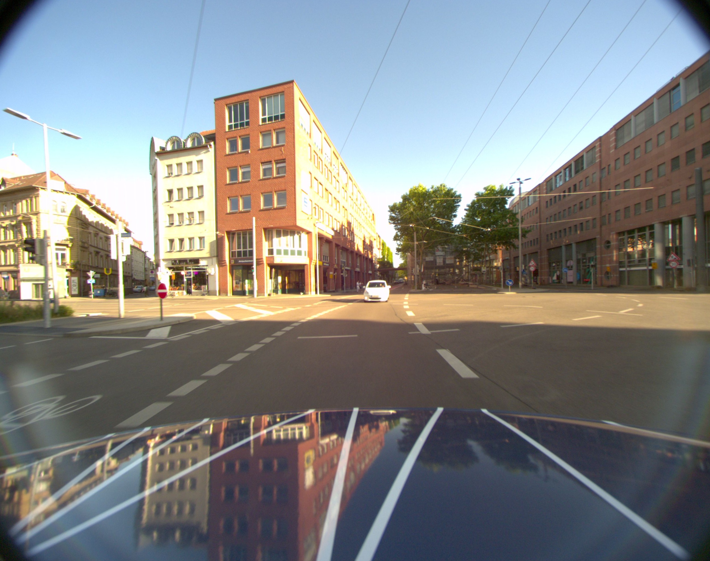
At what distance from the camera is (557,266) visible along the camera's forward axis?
44.8m

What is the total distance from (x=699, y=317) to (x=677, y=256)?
21.1 metres

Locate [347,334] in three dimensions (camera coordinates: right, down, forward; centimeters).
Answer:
(-27, 150, 732)

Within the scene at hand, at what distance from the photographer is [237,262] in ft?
91.8

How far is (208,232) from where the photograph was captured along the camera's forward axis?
28.2m

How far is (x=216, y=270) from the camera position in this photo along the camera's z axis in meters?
29.7

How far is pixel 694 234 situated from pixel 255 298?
129ft

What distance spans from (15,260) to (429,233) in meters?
60.5

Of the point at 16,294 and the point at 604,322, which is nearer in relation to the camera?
the point at 604,322

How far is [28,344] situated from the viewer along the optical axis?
7.65 m

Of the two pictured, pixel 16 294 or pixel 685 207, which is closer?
pixel 685 207

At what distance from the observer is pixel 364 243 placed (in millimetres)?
59398

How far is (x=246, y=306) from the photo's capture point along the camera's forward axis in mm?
17191

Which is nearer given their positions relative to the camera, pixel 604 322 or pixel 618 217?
pixel 604 322

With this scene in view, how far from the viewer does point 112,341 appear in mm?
7512

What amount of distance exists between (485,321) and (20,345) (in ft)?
58.7

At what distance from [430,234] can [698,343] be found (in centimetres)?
2934

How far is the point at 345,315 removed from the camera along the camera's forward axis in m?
11.4

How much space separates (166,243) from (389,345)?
106ft

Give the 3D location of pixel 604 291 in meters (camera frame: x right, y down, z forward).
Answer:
(33.34, 1.10, 33.42)

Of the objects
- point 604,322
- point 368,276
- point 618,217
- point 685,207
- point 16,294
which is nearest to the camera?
point 604,322

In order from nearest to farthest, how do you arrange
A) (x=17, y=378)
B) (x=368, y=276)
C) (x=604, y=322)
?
(x=17, y=378) < (x=604, y=322) < (x=368, y=276)

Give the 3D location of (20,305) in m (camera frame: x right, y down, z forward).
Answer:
(-15.38, 1.04, 11.43)
